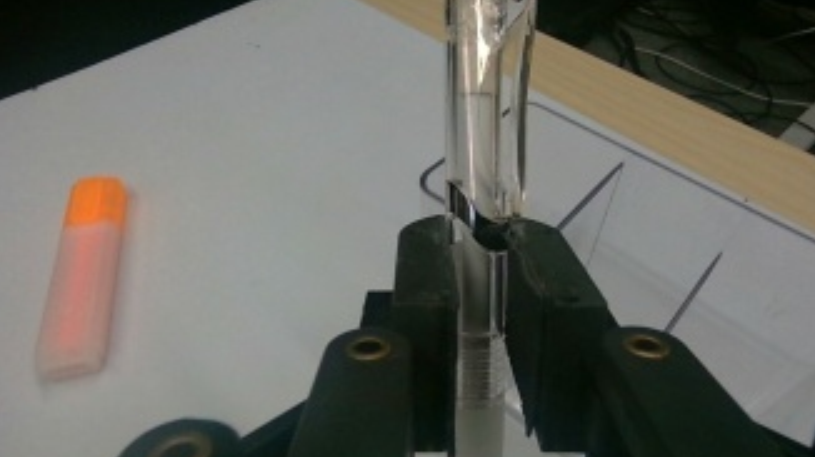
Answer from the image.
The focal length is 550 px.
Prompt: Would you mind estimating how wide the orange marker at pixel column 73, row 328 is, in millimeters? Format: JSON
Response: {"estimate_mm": 28}

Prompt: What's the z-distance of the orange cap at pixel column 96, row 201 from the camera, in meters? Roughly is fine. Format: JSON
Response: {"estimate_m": 0.28}

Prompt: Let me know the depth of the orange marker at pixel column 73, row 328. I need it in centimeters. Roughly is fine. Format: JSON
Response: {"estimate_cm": 24}

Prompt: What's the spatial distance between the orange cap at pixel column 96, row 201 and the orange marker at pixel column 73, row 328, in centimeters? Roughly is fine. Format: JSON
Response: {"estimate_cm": 8}

